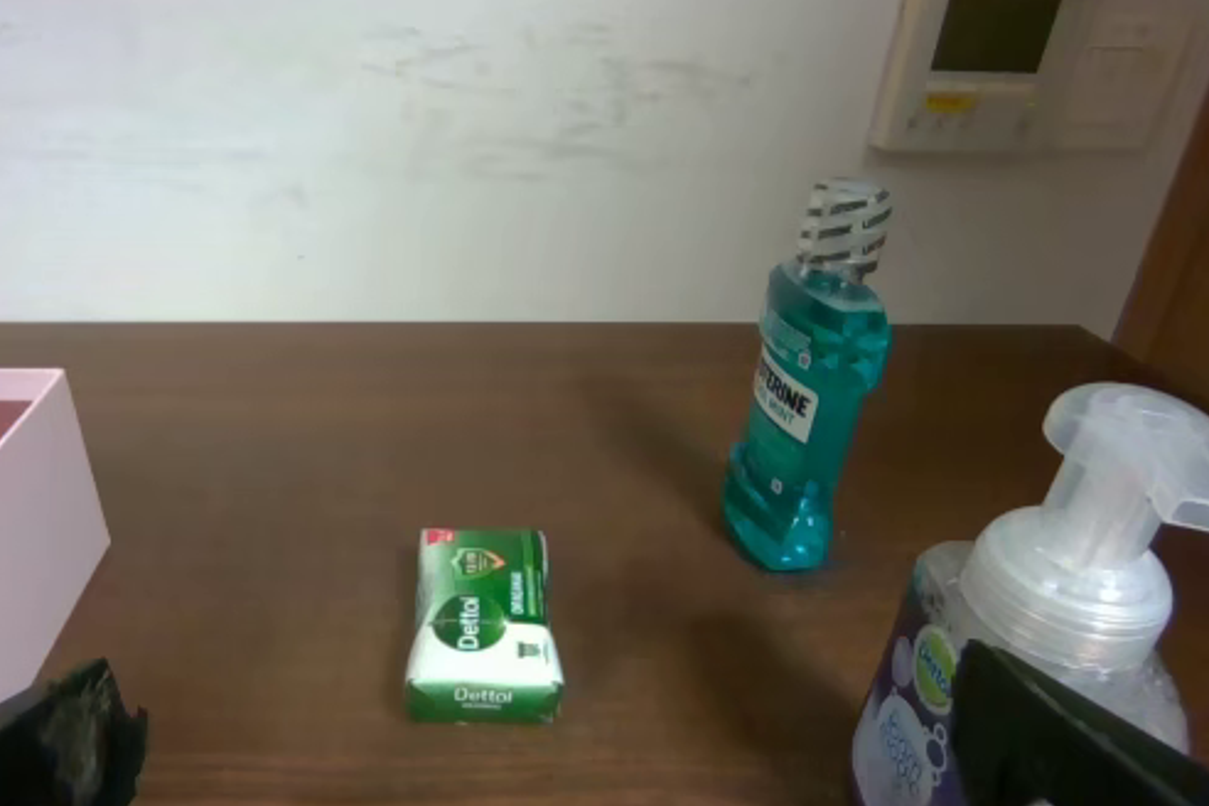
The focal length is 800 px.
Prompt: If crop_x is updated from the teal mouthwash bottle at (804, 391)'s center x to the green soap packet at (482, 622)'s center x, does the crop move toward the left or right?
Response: left

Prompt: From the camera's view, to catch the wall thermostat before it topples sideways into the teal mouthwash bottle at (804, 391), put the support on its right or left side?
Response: left

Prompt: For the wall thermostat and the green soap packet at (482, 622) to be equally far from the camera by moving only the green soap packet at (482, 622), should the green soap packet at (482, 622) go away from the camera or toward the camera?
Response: away from the camera

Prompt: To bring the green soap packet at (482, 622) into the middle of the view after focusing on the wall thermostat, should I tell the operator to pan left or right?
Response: left

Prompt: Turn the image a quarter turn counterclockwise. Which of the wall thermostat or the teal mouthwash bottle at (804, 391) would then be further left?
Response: the wall thermostat

